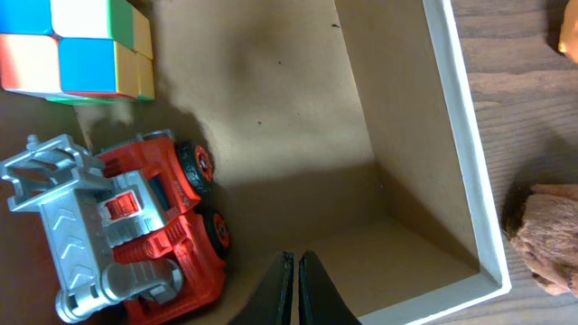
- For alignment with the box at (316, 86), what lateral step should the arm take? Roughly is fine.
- Close to 2 cm to the right.
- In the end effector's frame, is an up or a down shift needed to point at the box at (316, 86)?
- It's up.
